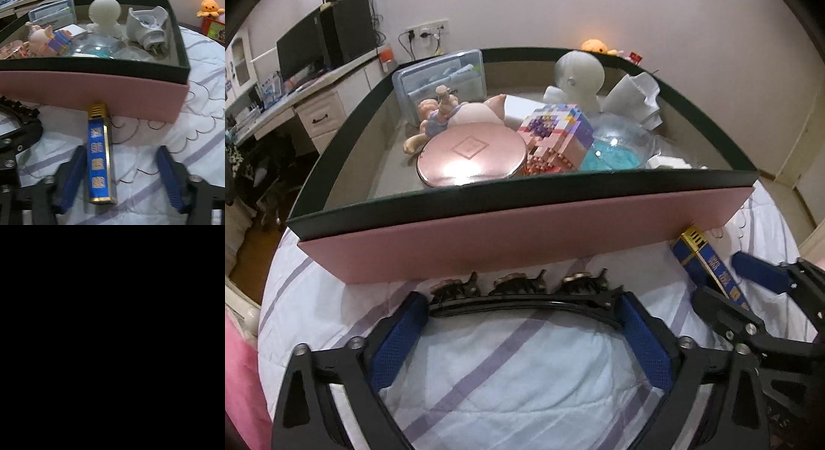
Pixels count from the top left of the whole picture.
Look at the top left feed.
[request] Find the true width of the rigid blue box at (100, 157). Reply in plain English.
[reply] Best guess: 1.6 cm.
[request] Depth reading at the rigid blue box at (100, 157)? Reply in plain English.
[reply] That's 10.1 cm.
